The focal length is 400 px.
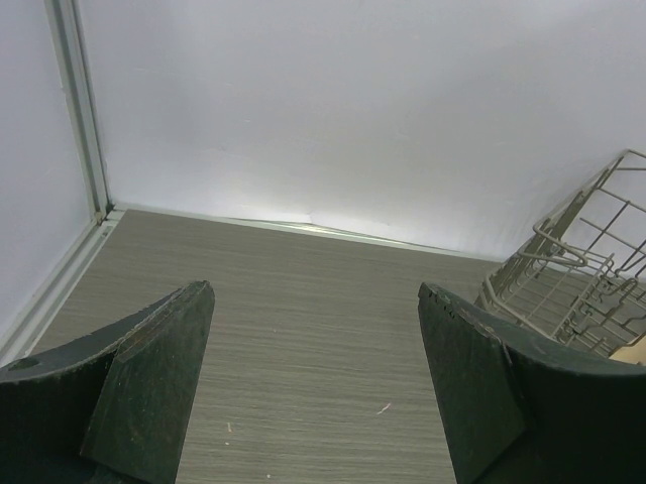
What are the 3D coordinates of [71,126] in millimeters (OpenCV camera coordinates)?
(-388, -181, 601)

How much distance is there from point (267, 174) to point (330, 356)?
338mm

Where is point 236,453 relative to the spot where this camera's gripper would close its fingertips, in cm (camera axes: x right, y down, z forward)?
(-8.9, 20.2, 26.5)

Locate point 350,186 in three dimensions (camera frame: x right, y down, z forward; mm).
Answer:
(48, -105, 715)

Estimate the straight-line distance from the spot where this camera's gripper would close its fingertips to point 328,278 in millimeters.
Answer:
498

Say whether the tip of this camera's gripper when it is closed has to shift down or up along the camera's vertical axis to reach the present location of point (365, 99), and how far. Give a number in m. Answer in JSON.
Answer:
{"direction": "up", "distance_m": 0.244}

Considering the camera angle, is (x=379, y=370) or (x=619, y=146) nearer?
(x=379, y=370)

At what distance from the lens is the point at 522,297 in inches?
27.17

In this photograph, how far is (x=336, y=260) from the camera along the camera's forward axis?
27.00 inches

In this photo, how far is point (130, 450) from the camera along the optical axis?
0.277 feet

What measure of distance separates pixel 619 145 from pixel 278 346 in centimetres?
65.2

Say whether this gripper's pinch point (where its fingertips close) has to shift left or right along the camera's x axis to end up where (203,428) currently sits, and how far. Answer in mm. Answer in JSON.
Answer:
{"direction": "left", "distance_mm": 128}

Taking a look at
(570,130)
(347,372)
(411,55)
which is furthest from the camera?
(570,130)

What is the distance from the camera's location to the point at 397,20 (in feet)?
1.786

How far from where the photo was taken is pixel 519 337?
9.1cm

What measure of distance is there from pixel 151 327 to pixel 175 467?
0.150 feet

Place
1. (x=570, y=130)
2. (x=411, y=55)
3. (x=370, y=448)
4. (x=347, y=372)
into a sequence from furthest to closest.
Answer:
(x=570, y=130)
(x=411, y=55)
(x=347, y=372)
(x=370, y=448)

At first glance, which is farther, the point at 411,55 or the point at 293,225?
the point at 293,225

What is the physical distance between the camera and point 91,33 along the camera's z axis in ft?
1.822

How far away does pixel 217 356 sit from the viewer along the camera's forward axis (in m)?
0.499

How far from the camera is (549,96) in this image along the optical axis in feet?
2.001

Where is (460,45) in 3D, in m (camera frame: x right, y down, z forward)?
(0.197, -0.286, 0.565)

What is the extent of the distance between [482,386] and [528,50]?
62.7 cm

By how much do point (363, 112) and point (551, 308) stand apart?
466 millimetres

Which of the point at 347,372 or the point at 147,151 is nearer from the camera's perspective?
the point at 347,372

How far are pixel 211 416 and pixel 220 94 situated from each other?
1.506 ft

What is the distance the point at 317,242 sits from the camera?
713 millimetres
